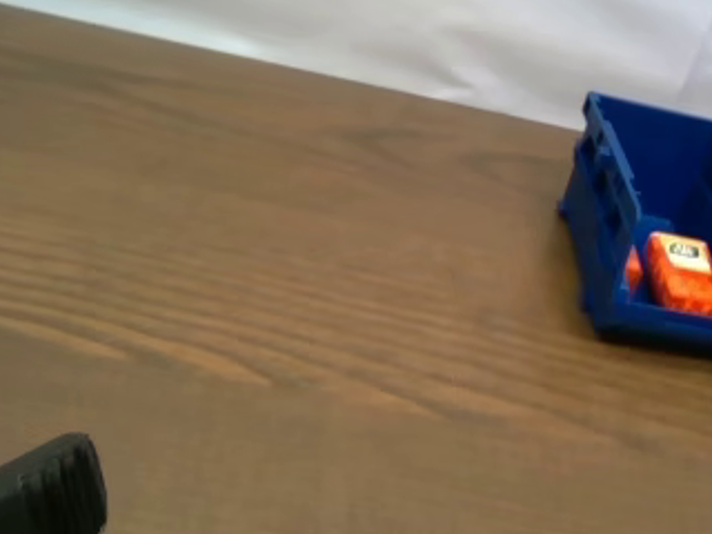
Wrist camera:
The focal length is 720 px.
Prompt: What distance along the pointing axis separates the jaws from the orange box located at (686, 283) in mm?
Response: 278 mm

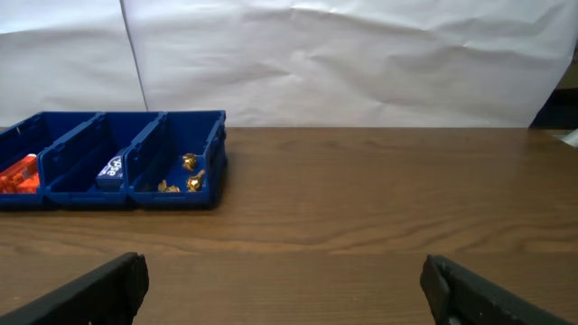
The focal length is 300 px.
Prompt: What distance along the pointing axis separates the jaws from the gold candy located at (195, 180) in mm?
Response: 275 mm

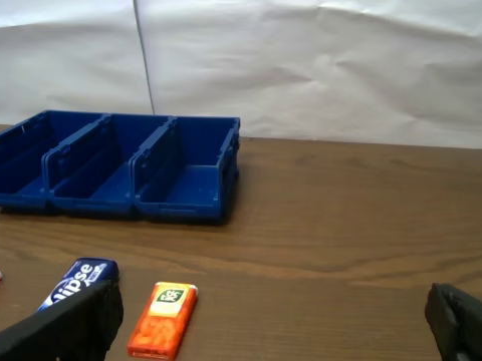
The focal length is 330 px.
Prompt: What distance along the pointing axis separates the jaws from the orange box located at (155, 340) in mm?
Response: 86 mm

